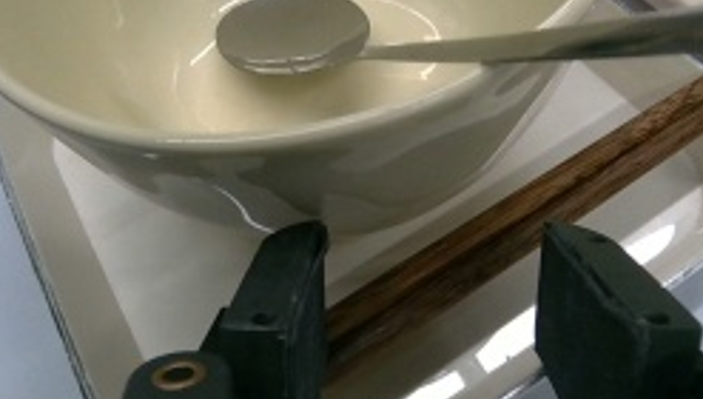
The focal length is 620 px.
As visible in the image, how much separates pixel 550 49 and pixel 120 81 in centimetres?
10.3

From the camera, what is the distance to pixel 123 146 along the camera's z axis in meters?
0.09

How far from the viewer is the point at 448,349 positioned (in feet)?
0.42

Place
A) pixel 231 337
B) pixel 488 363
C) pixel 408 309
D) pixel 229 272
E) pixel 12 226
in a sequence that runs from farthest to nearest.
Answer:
pixel 12 226 → pixel 229 272 → pixel 488 363 → pixel 408 309 → pixel 231 337

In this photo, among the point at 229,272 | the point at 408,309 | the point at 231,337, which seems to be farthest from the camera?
the point at 229,272

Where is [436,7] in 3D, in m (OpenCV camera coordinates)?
(0.022, -0.050, 0.164)

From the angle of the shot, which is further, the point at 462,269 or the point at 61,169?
the point at 61,169

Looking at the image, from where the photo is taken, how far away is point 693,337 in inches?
2.55

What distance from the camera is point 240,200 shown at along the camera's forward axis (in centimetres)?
8.7

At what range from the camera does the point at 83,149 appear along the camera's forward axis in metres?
0.09

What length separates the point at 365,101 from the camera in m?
0.16

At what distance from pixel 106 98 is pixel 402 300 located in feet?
0.26

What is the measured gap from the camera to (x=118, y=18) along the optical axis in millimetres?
148

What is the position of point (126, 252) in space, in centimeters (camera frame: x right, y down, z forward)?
(-5.5, 1.3, 15.3)

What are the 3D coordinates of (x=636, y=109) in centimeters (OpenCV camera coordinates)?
(7.2, -2.3, 15.6)

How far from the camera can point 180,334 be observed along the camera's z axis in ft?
0.46

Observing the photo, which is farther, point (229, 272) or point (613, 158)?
point (229, 272)

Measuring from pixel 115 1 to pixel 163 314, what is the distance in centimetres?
7.4

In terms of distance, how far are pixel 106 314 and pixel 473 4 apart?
11.4 cm

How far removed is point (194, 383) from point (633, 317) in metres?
0.05

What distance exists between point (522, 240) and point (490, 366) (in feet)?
0.11

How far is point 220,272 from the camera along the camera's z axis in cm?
14.6

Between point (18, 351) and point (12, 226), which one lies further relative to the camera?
point (12, 226)
